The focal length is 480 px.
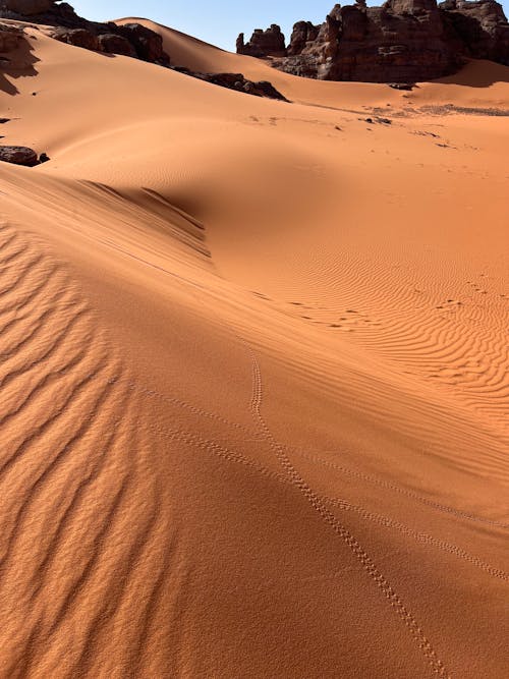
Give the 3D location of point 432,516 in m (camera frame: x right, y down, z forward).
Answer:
(0.91, 0.91, 2.48)

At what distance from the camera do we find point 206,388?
8.41 feet

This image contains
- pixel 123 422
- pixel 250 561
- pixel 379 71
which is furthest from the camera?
pixel 379 71

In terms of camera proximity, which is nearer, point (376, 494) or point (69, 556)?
point (69, 556)

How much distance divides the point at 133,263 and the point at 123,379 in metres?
2.24

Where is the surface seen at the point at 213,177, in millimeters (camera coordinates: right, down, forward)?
(-958, -3762, 11266)

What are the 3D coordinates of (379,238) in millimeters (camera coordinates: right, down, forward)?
(2553, -2063, 9922)

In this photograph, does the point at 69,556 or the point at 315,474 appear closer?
the point at 69,556

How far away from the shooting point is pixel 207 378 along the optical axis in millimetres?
2688

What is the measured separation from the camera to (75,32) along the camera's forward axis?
1068 inches

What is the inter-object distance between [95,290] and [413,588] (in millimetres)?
2298

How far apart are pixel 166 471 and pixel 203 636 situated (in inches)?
23.6

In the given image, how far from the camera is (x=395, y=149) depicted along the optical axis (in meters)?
16.0

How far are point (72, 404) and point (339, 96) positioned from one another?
139ft

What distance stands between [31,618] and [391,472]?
1888 millimetres

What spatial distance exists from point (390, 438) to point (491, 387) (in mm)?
2978

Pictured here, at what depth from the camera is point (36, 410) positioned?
6.61ft

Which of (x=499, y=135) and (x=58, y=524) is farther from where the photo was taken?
(x=499, y=135)

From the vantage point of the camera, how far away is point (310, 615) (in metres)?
1.67

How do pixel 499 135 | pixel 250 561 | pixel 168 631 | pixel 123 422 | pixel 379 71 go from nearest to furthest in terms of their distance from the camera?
pixel 168 631
pixel 250 561
pixel 123 422
pixel 499 135
pixel 379 71

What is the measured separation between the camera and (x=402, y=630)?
180cm

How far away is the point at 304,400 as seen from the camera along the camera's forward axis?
9.95 feet

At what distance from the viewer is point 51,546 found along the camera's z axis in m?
1.57
